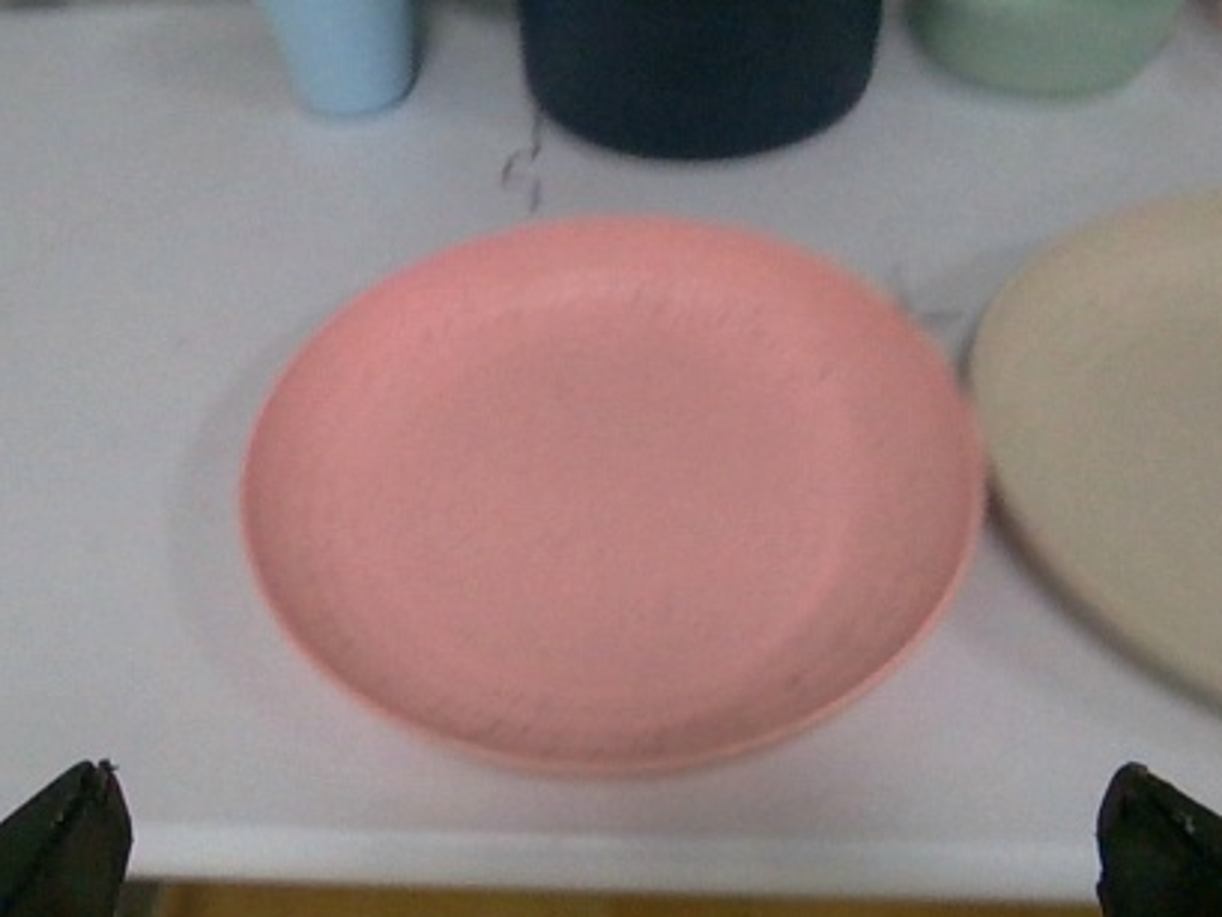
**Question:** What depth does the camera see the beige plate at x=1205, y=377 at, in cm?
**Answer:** 39.7 cm.

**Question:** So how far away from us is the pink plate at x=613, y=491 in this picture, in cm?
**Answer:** That's 40.6 cm.

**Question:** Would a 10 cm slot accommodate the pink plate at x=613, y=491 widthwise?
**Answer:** Nope

